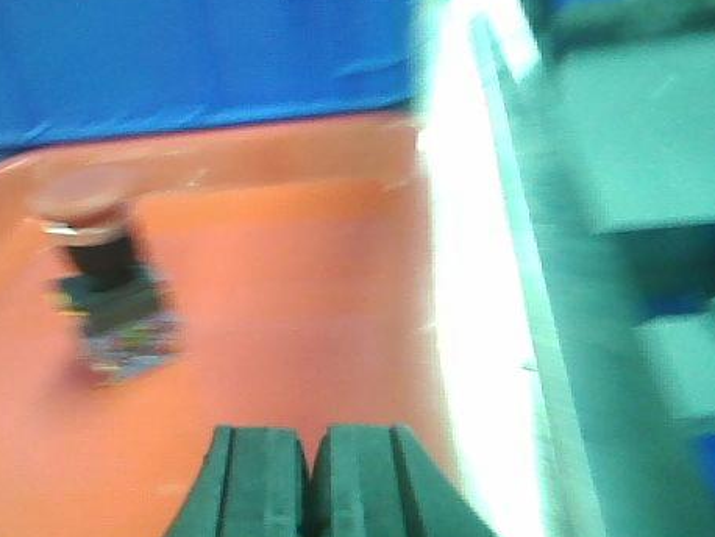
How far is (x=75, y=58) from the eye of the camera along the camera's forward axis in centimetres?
51.0

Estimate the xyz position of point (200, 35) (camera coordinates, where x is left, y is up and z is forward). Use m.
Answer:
(0.102, 0.151, 0.496)

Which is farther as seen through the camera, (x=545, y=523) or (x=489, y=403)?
(x=489, y=403)

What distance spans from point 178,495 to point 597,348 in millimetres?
139

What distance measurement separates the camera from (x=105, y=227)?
262 mm

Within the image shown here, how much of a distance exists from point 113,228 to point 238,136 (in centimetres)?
17.2

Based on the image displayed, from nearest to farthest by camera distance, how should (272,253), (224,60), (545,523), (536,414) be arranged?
(545,523) → (536,414) → (272,253) → (224,60)

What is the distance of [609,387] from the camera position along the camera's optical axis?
0.234 meters

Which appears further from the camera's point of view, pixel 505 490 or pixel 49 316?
pixel 49 316

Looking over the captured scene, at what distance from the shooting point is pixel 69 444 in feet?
0.863

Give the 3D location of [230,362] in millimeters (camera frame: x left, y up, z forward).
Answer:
(49, -37, 294)

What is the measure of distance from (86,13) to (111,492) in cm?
36.0

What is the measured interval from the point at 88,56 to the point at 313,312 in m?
0.297

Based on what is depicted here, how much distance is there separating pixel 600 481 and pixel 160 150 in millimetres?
310

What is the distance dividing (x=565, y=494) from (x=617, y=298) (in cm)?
9.3

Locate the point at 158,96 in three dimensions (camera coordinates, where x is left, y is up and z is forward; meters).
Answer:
(0.136, 0.118, 0.520)

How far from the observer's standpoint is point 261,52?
49.9 cm

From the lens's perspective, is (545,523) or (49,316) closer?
(545,523)

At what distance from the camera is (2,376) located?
0.997 ft

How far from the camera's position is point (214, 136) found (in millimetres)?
429

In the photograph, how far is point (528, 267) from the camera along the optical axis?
0.296 m

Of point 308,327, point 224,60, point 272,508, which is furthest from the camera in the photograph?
point 224,60

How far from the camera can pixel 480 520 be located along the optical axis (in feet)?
0.280
